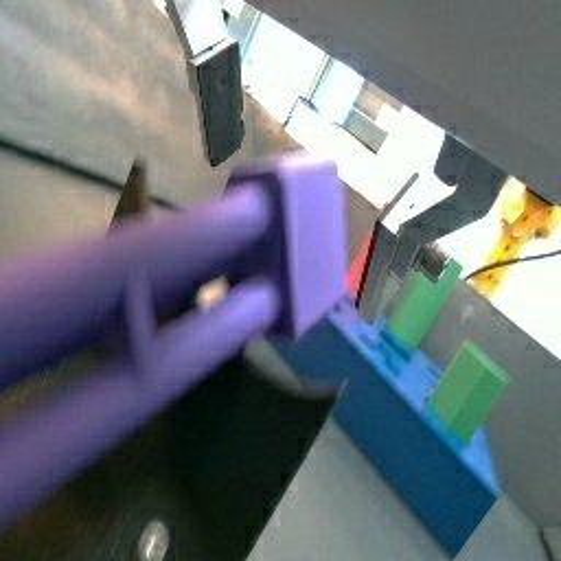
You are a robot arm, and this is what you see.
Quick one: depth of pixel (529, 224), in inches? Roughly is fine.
20 in
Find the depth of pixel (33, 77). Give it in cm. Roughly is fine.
29 cm
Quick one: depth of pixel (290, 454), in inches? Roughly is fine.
5 in
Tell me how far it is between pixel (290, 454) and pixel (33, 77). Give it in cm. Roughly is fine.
32 cm
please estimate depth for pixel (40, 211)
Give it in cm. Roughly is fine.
23 cm
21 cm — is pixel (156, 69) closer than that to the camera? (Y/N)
N
